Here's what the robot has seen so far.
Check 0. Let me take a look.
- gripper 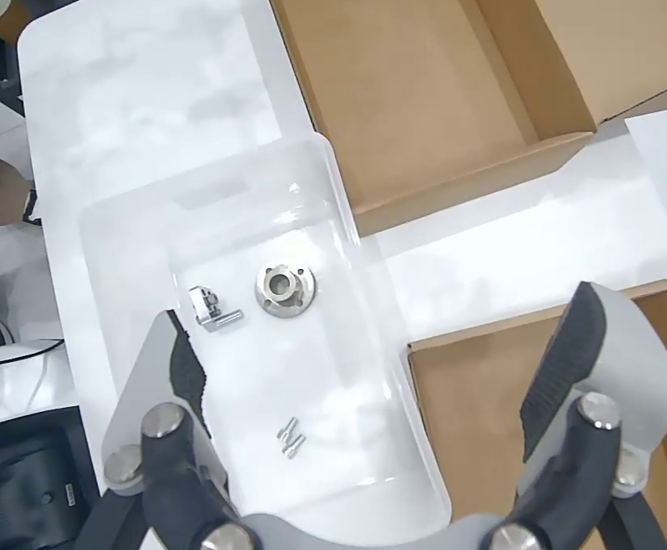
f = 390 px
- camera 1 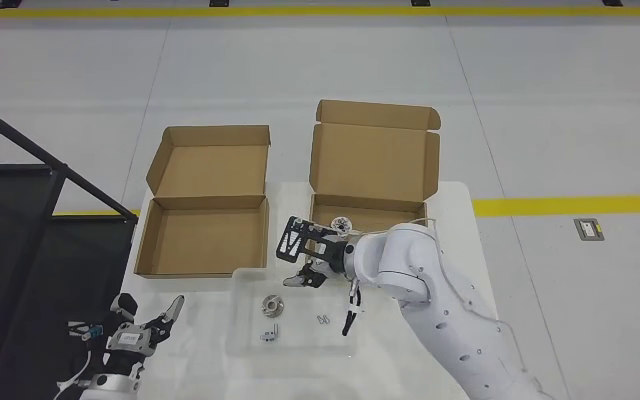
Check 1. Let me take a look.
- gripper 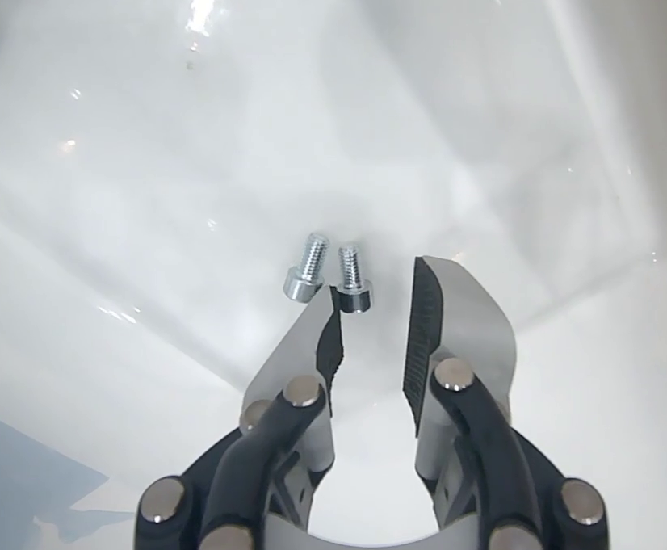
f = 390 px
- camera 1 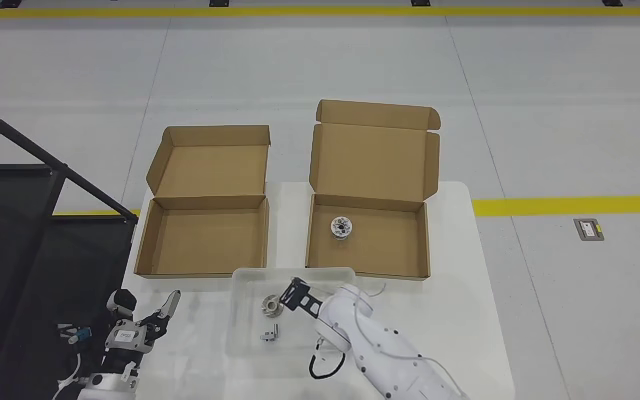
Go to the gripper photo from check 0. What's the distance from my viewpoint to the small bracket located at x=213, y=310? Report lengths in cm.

approx. 38.2 centimetres

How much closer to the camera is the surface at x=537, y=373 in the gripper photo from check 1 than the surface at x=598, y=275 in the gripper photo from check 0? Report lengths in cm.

16.2 centimetres

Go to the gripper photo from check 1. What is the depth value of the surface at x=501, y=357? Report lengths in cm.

approx. 8.9 centimetres

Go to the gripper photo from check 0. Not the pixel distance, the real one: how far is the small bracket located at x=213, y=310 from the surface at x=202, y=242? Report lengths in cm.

approx. 6.9 centimetres

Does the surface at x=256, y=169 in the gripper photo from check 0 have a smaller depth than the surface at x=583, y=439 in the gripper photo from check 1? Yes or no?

no

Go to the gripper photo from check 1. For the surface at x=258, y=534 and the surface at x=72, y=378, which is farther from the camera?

the surface at x=72, y=378

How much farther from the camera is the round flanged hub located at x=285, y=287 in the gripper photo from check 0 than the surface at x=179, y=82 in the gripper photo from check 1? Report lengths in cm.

25.9 centimetres

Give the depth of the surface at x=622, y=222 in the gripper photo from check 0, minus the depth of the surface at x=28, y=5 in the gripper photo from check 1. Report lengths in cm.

23.2 centimetres

